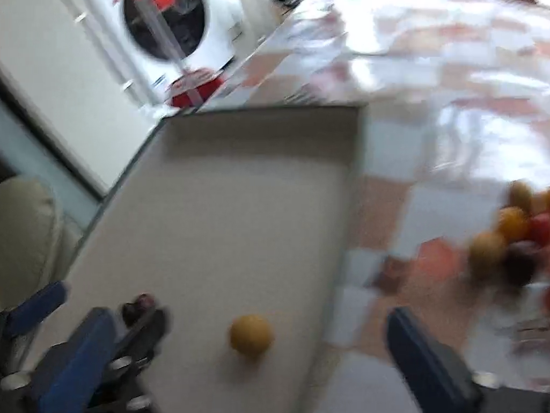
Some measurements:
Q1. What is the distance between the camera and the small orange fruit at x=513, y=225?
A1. Approx. 5.9 inches

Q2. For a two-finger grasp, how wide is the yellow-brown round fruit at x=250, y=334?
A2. Approx. 0.9 inches

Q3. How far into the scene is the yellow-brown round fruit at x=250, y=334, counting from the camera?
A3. Approx. 6.6 inches

